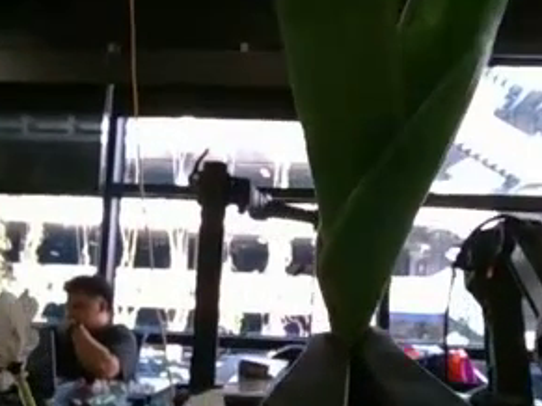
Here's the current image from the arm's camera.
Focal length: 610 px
**Tell me the depth offset from the spot at (202,334) to the spot at (135,267). (Unit: cm) Leave out the unit.**
226

**Of the two, the spot at (67,403) and the spot at (110,19), which one is farther back?**
spot at (110,19)

**What's the z-distance of the spot at (285,146) from the camera, in cm? Leave out the unit.**
337

**For the spot at (127,192) and the spot at (405,358), whose distance to the camera is larger?**
spot at (127,192)

**Any idea how far the spot at (285,146) is from the spot at (202,334), in cm? Leave out the unit.**
239

